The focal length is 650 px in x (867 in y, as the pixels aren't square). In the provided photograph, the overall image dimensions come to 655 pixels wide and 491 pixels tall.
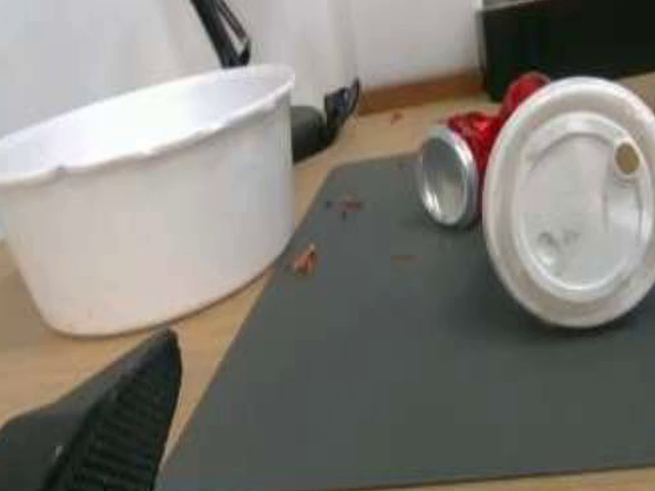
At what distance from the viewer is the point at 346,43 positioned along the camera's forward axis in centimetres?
82.0

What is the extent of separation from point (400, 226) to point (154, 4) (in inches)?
21.58

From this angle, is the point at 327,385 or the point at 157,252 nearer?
the point at 327,385

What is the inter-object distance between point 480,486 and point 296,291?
0.667ft

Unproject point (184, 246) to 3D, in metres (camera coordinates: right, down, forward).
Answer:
(-0.088, 0.001, 0.415)

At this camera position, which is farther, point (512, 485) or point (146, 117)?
point (146, 117)

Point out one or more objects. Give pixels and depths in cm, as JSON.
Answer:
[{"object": "white basin", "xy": [146, 194], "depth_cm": 39.4}, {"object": "blue-white lidded cup", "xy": [578, 201], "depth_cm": 29.1}, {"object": "crushed red can", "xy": [465, 166], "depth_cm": 42.0}]

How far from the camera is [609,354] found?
11.31 inches

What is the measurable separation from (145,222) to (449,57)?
487mm

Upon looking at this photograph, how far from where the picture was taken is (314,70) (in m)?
0.86

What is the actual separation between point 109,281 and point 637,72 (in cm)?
56.9

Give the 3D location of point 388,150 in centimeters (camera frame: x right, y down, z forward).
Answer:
(6.2, -7.1, 65.5)

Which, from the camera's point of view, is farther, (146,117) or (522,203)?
(146,117)

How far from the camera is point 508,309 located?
34.1cm

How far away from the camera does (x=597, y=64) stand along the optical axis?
0.69m

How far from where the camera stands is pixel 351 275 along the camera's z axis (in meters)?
0.43

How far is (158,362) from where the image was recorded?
0.11 meters

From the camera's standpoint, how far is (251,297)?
1.427ft
